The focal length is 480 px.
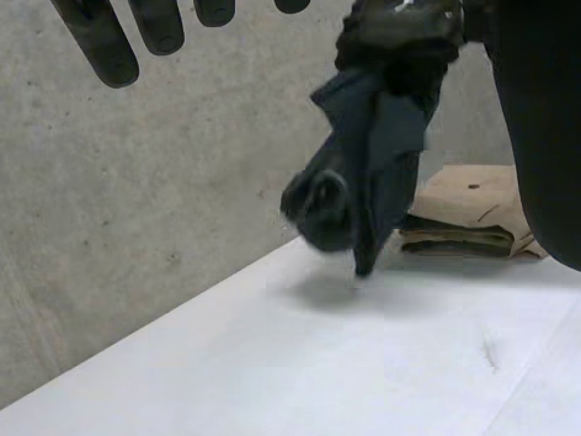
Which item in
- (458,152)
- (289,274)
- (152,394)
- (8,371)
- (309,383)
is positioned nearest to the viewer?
(309,383)

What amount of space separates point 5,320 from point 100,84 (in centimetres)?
34.6

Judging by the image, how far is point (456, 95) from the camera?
130.0 cm

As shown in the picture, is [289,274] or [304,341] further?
[289,274]

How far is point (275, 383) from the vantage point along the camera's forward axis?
1.580 feet

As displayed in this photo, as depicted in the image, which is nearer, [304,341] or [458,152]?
[304,341]

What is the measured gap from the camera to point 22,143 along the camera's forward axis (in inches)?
25.36

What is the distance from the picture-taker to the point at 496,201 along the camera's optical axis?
61.7 centimetres

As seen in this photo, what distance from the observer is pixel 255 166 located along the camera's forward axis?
2.892 ft

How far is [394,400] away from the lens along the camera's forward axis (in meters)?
0.401

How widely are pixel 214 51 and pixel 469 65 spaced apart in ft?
2.763

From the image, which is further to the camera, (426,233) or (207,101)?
(207,101)

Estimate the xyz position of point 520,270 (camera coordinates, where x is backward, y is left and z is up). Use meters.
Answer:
(-0.534, -0.257, -0.059)

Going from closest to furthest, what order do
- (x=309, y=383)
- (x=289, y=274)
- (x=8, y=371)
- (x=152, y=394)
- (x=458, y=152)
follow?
(x=309, y=383) < (x=152, y=394) < (x=8, y=371) < (x=289, y=274) < (x=458, y=152)

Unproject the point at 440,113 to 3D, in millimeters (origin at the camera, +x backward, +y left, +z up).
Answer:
(-1248, -394, 274)

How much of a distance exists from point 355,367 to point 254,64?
606 mm

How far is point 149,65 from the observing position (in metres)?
0.752

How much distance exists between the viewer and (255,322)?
629 mm

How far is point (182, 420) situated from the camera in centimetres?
47.1

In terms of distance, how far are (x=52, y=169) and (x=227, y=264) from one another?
316 millimetres

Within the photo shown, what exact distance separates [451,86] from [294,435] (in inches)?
44.00

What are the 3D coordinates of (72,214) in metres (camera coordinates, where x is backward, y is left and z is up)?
(-0.685, 0.305, 0.005)

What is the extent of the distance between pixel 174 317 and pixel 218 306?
7.5 cm
